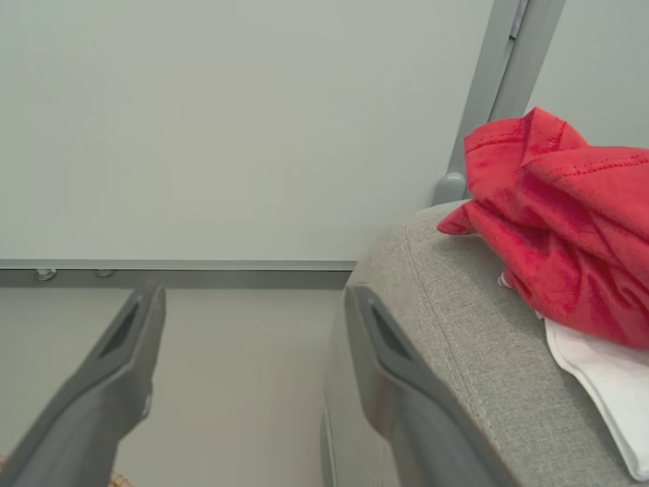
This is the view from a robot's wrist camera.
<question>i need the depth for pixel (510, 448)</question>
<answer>It's about 23.2 centimeters away.</answer>
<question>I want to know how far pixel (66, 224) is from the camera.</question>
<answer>Its depth is about 64.2 centimeters.</answer>
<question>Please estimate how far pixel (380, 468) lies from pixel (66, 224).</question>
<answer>Looks like 58.4 centimeters.</answer>
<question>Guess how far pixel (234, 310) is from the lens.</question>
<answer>73.3 centimeters or so.</answer>
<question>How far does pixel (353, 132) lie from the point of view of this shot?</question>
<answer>Estimated at 62.7 centimeters.</answer>
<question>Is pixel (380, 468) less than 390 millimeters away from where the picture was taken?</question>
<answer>Yes.</answer>
